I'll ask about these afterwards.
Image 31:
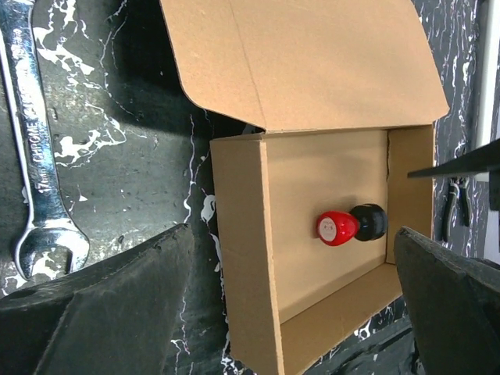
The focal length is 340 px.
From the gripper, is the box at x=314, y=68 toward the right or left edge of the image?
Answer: right
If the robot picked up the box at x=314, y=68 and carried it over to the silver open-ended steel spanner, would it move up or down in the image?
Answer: down
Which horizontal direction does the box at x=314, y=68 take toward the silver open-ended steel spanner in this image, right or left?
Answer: left
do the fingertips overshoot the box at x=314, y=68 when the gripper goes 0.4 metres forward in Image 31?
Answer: yes
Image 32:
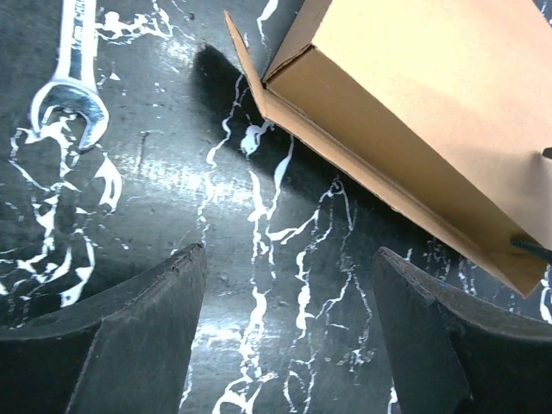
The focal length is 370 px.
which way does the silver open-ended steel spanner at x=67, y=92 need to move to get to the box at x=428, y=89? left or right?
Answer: right
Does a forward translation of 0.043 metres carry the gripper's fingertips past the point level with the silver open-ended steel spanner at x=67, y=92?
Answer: no
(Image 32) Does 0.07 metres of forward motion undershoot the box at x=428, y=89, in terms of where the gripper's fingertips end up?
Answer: yes
